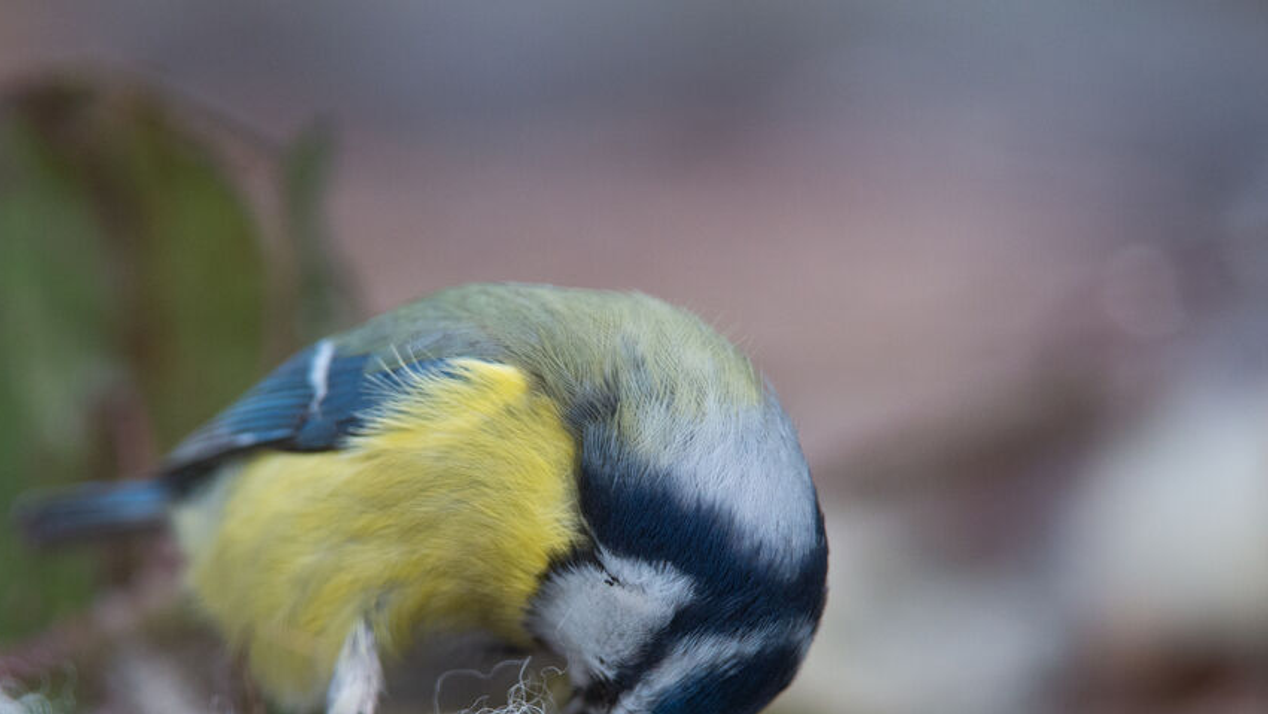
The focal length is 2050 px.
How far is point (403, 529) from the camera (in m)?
0.221
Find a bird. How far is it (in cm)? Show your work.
Pixel: (498, 510)
Endpoints: (21, 498), (821, 522)
Size in pixels = √((821 − 21)² + (522 − 498)²) = 800 px
Actual size ≈ 8.5 cm
Depth = focal length × actual size / size in pixels = 2050 × 8.5 / 800 = 21.8 cm
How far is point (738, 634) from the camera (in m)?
0.192
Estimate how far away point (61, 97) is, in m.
0.279
